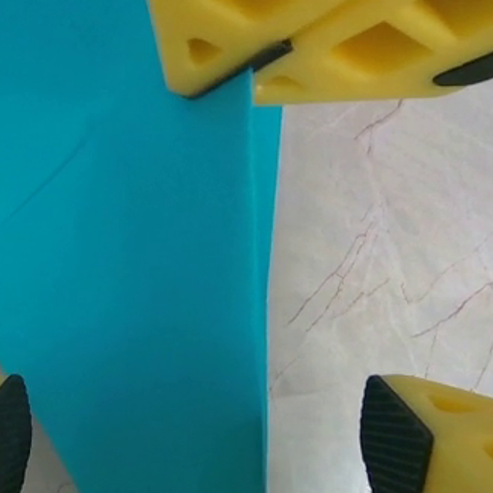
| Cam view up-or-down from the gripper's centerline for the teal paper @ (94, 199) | up |
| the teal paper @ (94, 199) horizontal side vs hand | left |
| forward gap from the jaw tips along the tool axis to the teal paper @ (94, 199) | 0.03 meters |
